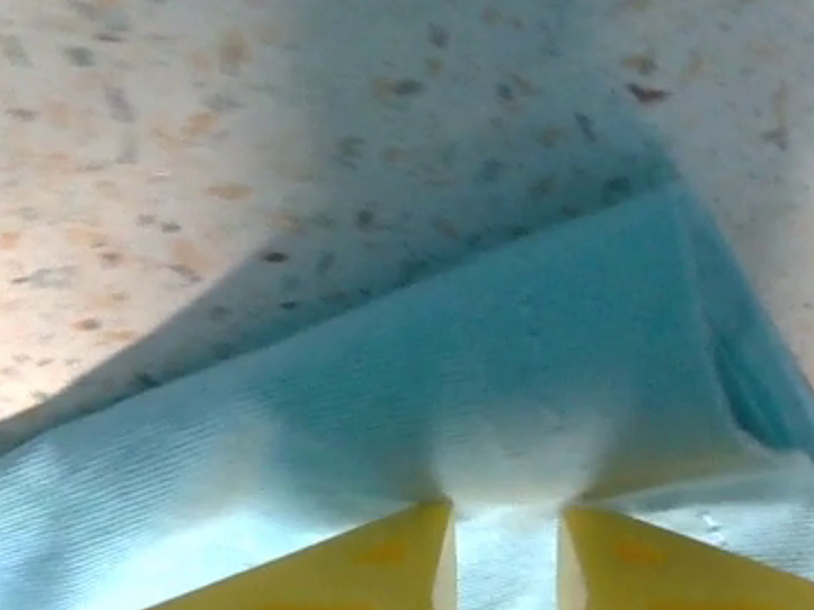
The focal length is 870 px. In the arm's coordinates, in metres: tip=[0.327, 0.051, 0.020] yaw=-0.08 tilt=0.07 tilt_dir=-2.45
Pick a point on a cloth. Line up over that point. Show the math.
Cloth: pixel (586, 362)
Going straight down, the gripper lands at: (508, 512)
Error right in the picture ~ 0.007 m
Error up in the picture ~ 0.021 m
Picture right, in the arm's axes = (cos(yaw), sin(yaw)) = (cos(-0.08), sin(-0.08)) = (0.997, -0.080)
Picture up, in the arm's axes = (-sin(yaw), cos(yaw)) = (0.080, 0.997)
Move = error right * picture right + error up * picture up = 0.007 * (0.997, -0.080) + 0.021 * (0.080, 0.997) = (0.009, 0.020) m
Goal = tip + move = (0.327, 0.051) + (0.009, 0.020) = (0.336, 0.071) m
Distance to move = sqrt(0.009**2 + 0.020**2) = 0.022 m
Already lined up (within 0.02 m)? 0.022 >= 0.02, so no
